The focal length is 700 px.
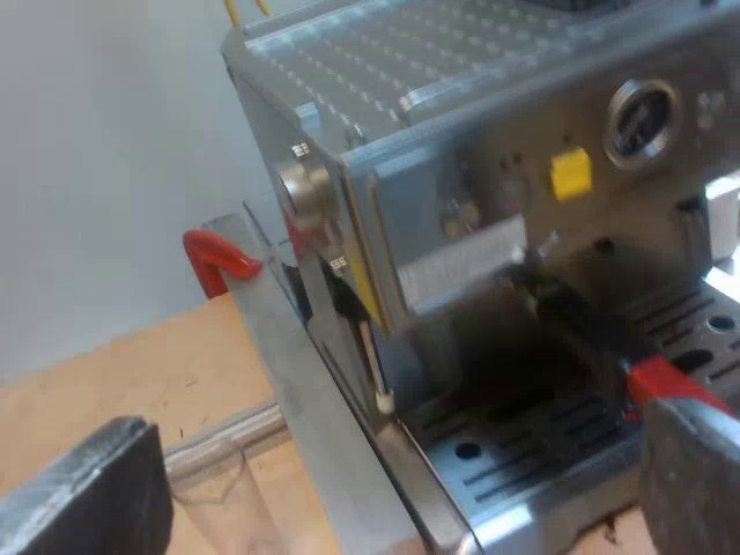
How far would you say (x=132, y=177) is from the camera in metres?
0.78

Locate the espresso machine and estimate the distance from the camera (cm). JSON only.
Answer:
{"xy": [486, 174], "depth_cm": 32.6}

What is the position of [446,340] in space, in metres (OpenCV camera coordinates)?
(0.050, 0.034, 0.518)

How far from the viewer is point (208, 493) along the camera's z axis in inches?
17.66

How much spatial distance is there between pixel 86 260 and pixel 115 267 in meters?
0.03

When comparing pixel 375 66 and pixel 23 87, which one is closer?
pixel 375 66

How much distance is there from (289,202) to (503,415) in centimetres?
23.7

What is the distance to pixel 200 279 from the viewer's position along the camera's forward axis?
83.1cm

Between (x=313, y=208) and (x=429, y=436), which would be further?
(x=429, y=436)

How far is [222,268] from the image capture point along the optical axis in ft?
2.58

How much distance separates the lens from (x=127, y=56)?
717 millimetres

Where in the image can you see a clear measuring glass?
(220, 485)

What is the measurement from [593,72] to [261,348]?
1.392 ft

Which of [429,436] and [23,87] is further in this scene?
[23,87]

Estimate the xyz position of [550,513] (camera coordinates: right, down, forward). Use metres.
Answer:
(0.110, 0.140, 0.451)

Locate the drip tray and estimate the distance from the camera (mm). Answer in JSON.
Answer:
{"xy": [544, 444], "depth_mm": 486}

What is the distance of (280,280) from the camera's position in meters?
0.75

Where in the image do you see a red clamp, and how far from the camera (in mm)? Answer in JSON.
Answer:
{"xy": [214, 254], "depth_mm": 780}

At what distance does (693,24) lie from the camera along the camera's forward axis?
1.083ft

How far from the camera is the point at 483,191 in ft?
1.08

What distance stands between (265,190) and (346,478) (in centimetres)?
43.9
